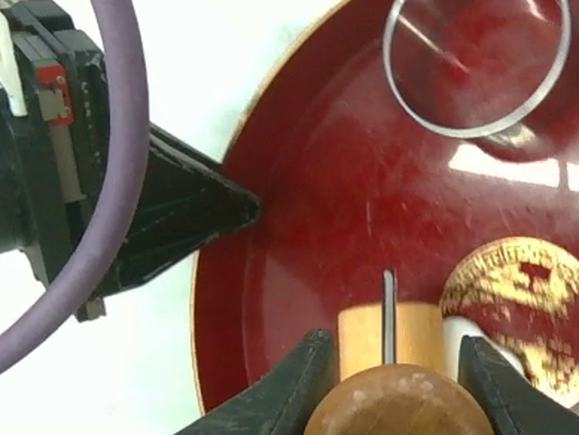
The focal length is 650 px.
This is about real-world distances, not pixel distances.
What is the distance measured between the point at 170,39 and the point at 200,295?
146mm

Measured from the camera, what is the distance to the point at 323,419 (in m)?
0.089

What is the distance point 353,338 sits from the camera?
229 mm

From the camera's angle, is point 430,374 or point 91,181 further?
point 91,181

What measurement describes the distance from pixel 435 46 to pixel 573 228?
9.3 cm

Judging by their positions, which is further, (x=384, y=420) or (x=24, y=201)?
(x=24, y=201)

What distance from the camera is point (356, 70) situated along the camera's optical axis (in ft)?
0.957

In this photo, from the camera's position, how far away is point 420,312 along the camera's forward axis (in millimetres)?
241

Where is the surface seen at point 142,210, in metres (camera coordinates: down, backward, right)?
(-0.002, -0.278, -0.058)

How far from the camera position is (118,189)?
7.19 inches

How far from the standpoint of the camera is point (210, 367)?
31.0cm

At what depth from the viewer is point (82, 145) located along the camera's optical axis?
23.5 cm

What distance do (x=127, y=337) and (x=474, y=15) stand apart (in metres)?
0.253

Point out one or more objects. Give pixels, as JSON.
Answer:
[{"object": "clear ring cutter", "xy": [392, 58]}]

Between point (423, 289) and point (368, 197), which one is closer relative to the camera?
point (423, 289)

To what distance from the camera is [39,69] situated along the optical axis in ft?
0.696

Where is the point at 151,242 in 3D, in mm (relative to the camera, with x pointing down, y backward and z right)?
(11, -286, -56)

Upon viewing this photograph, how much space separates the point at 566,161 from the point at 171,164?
15.7cm
